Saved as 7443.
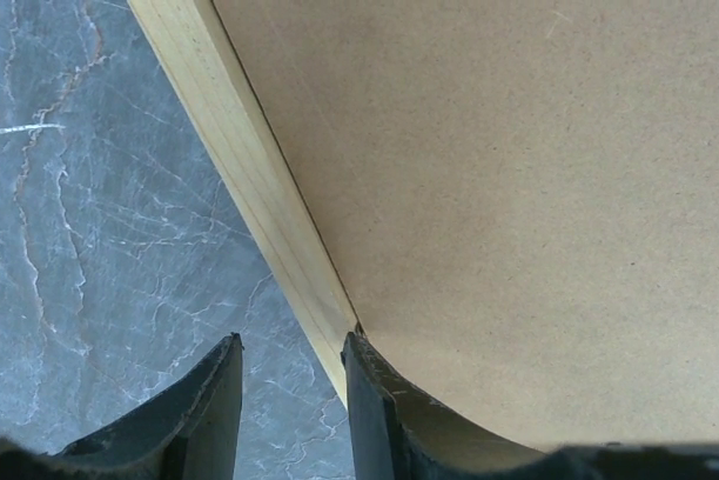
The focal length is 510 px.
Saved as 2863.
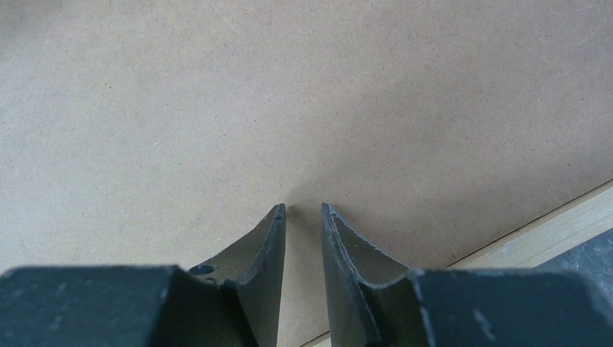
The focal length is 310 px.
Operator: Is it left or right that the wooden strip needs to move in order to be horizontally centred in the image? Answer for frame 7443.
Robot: right
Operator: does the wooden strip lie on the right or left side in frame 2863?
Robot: right
